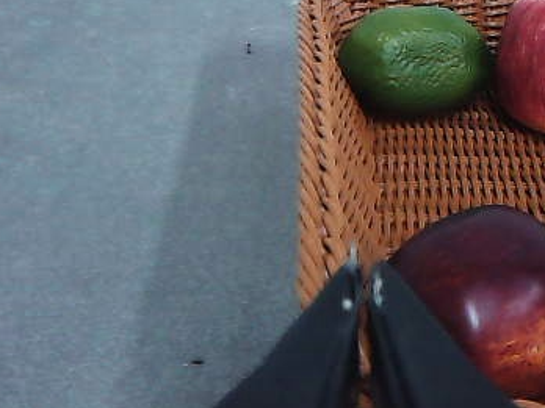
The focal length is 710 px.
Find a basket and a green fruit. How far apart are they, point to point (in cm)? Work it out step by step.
Basket: pixel (379, 177), depth ≈ 33.9 cm
Green fruit: pixel (411, 60), depth ≈ 35.4 cm
Gap across the image ≈ 5.9 cm
Depth gap = 35.4 - 33.9 = 1.5 cm
Total distance = sqrt(gap across the image^2 + depth gap^2) = sqrt(5.9^2 + 1.5^2) = 6.1 cm
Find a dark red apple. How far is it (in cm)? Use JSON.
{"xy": [487, 268], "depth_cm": 20.7}
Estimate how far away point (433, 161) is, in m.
0.353
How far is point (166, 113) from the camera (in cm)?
39.7
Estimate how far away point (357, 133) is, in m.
0.336
